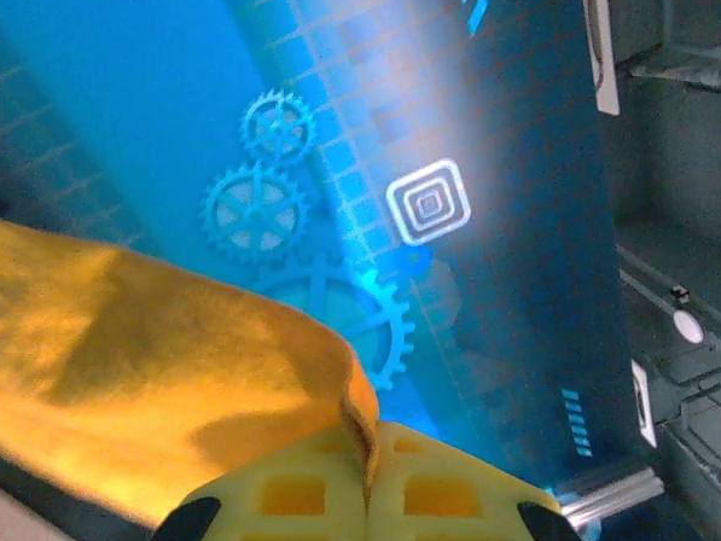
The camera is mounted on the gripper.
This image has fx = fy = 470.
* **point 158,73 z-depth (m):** 0.45
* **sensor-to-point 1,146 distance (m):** 0.46
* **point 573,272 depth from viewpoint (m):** 0.65
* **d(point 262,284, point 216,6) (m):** 0.30
